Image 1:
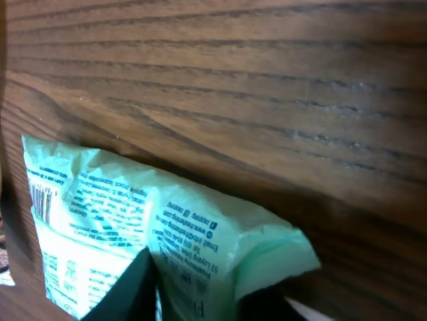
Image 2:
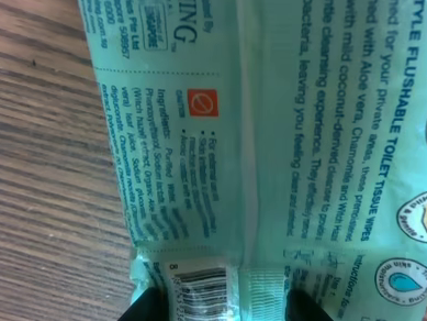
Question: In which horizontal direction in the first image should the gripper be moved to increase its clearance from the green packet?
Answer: right

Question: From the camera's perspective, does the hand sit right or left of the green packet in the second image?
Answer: left

